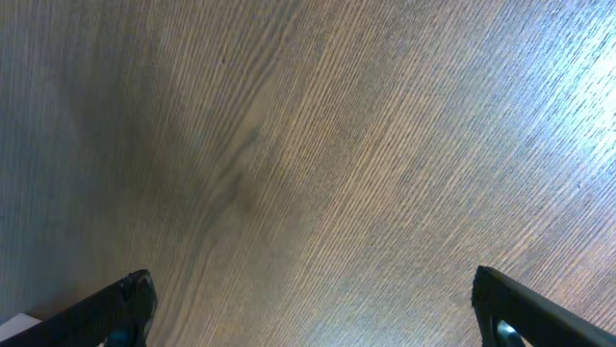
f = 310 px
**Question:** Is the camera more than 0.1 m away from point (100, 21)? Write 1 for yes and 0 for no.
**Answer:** 1

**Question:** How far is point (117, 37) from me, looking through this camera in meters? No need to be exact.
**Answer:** ~0.22 m

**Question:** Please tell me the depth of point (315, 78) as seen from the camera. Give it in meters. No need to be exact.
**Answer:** ~0.19 m

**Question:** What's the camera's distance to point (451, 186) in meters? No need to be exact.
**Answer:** ~0.19 m

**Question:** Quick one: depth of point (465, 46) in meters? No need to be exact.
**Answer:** ~0.17 m

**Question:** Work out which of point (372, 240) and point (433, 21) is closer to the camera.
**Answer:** Point (433, 21)

